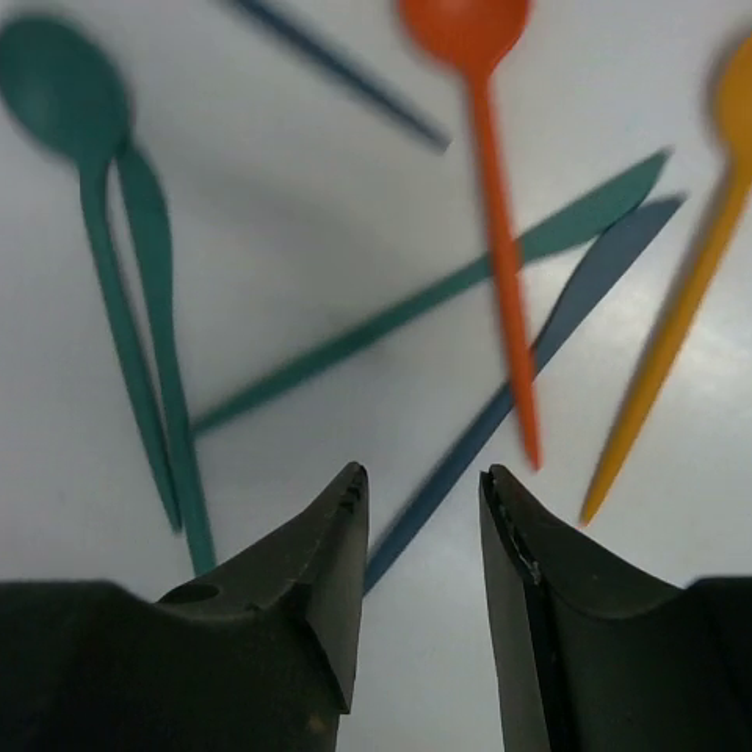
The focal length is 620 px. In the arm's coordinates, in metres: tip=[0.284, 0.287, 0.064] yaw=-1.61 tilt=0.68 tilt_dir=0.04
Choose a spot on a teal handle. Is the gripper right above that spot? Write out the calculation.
Teal handle: pixel (91, 176)
Going straight down, the gripper lands at: (438, 411)
Offset right in the picture ≈ -0.116 m
Offset up in the picture ≈ 0.082 m
Picture right, in the arm's axes = (cos(yaw), sin(yaw)) = (cos(-1.61), sin(-1.61)) = (-0.039, -0.999)
Picture up, in the arm's axes = (-sin(yaw), cos(yaw)) = (0.999, -0.039)
Move = offset right × picture right + offset up × picture up = -0.116 × (-0.039, -0.999) + 0.082 × (0.999, -0.039) = (0.086, 0.113) m
New position = tip + move = (0.284, 0.287) + (0.086, 0.113) = (0.370, 0.400) m
Distance to move = √(0.086² + 0.113²) = 0.142 m
Lined up (within 0.02 m)? 0.142 ≥ 0.02, so no
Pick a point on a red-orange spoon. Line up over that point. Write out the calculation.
Red-orange spoon: pixel (467, 32)
Going straight down, the gripper lands at: (438, 411)
Offset right in the picture ≈ 0.009 m
Offset up in the picture ≈ 0.122 m
Picture right, in the arm's axes = (cos(yaw), sin(yaw)) = (cos(-1.61), sin(-1.61)) = (-0.039, -0.999)
Picture up, in the arm's axes = (-sin(yaw), cos(yaw)) = (0.999, -0.039)
Move = offset right × picture right + offset up × picture up = 0.009 × (-0.039, -0.999) + 0.122 × (0.999, -0.039) = (0.122, -0.014) m
New position = tip + move = (0.284, 0.287) + (0.122, -0.014) = (0.406, 0.273) m
Distance to move = √(0.122² + (-0.014)²) = 0.123 m
Lined up before moving (within 0.02 m)? 0.123 ≥ 0.02, so no
